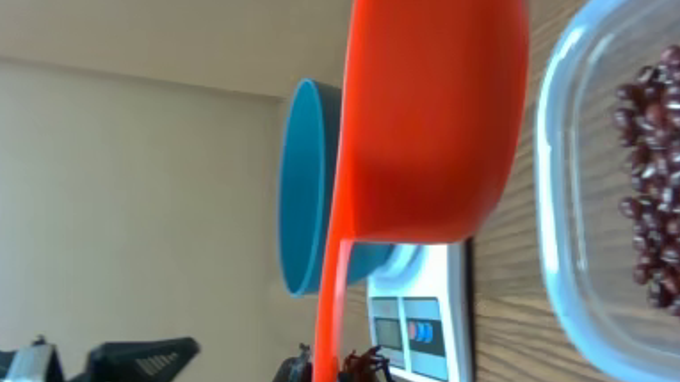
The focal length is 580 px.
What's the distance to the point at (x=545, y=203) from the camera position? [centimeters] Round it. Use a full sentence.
The point at (x=545, y=203) lies at roughly 19 cm from the camera.

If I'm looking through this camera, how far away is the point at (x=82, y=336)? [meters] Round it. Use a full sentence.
Along the camera's viewing axis, the point at (x=82, y=336) is 1.09 m out.

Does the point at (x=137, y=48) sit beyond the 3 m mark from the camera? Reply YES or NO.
NO.

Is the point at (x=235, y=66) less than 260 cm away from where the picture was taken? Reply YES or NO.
YES.

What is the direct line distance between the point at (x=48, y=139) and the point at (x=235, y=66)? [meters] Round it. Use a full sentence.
Measured point to point, the point at (x=48, y=139) and the point at (x=235, y=66) are 0.40 m apart.

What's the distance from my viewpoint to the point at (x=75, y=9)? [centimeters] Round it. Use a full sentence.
The depth of the point at (x=75, y=9) is 86 cm.

